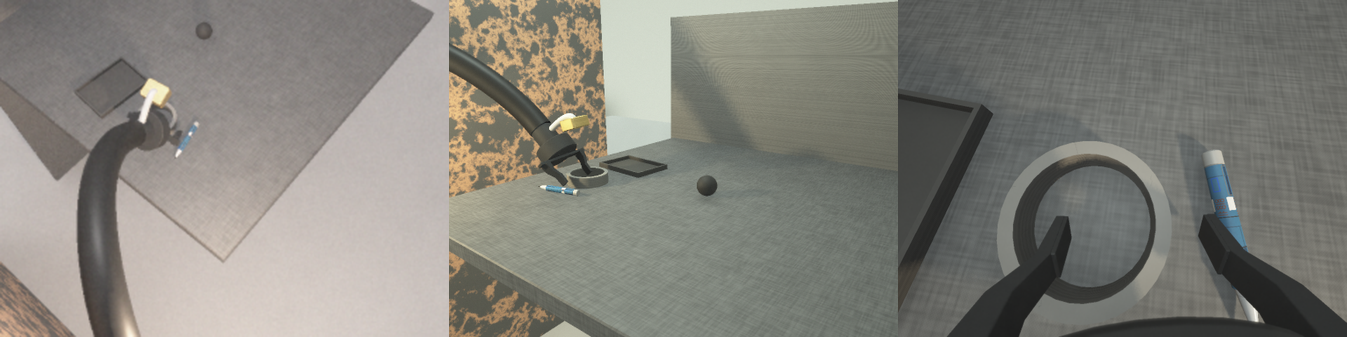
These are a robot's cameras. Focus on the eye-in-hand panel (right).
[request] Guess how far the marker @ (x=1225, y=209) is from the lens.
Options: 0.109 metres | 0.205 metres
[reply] 0.109 metres
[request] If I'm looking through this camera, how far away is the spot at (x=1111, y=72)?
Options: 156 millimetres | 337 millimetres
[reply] 156 millimetres
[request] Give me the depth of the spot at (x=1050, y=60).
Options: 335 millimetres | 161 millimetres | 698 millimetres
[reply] 161 millimetres
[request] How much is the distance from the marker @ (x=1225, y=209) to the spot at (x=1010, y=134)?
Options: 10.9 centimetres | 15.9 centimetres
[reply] 15.9 centimetres
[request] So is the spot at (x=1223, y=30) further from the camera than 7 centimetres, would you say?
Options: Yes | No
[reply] Yes
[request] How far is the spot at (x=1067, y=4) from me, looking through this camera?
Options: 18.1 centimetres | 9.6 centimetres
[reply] 18.1 centimetres
